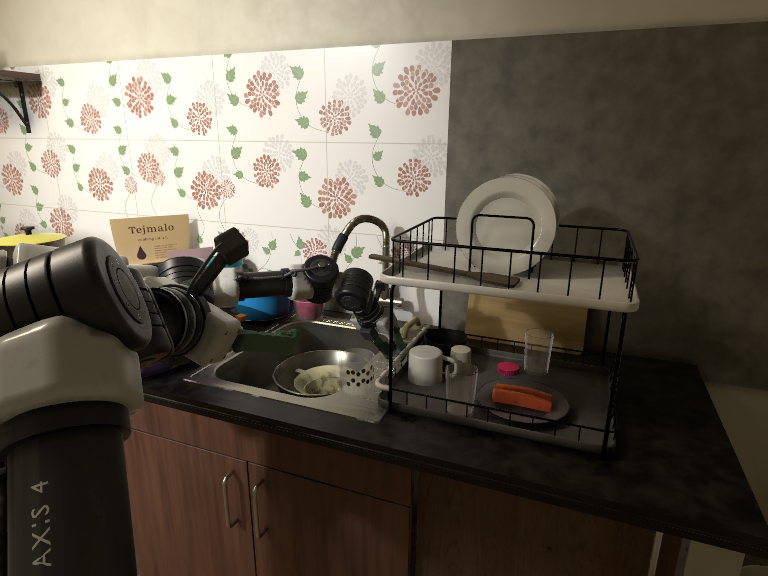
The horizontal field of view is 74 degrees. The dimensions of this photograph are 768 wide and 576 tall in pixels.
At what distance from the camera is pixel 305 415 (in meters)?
1.055

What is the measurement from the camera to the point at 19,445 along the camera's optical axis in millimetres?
254

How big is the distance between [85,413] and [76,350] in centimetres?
3.4

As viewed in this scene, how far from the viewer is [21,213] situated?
6.977 ft

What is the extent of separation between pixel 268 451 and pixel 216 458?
6.51 inches

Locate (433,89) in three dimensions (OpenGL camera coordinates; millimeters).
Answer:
(134, 537, -1367)

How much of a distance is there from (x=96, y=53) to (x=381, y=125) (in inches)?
43.79

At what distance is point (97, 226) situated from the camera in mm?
1980

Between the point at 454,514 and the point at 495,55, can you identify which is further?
the point at 495,55

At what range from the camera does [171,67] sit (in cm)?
165.9

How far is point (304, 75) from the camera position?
4.902 feet

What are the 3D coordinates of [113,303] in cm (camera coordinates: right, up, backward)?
(-15.4, -0.9, -28.8)

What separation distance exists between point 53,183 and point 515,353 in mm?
1887

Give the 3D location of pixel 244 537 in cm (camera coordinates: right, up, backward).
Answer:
(-35.1, -62.8, -127.4)

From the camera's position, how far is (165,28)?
1643 mm

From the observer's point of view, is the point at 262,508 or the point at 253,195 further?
the point at 253,195

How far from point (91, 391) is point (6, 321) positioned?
6.3cm

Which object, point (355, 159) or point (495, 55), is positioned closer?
point (495, 55)

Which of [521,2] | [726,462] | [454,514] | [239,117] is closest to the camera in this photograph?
[726,462]

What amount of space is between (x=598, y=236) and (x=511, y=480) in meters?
0.723

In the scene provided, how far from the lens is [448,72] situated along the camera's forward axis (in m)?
1.341

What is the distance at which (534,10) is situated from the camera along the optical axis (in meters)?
1.240

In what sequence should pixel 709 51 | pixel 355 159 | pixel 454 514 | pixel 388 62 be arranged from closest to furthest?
pixel 454 514, pixel 709 51, pixel 388 62, pixel 355 159
